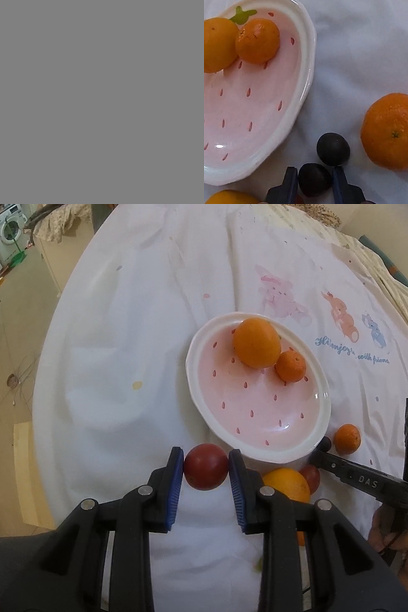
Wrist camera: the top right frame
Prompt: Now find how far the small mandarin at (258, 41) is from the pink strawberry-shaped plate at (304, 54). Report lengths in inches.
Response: 1.8 in

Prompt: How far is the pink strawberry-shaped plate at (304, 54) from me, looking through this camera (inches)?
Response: 5.0 in

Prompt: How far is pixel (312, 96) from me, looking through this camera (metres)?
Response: 0.134 m

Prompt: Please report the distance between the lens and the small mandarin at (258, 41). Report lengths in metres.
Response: 0.144 m

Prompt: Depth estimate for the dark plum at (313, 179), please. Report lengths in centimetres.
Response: 11.0 cm

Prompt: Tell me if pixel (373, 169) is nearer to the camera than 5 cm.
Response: no

